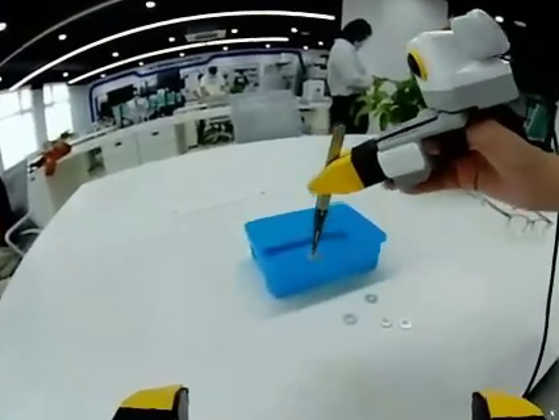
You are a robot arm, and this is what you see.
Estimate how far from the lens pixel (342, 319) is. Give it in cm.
29.1 cm
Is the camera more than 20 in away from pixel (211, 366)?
no
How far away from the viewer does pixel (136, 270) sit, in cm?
40.7 cm
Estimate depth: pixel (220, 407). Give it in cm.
20.5 cm
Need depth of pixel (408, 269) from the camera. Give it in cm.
35.9 cm
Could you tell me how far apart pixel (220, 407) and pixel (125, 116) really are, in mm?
5692 mm
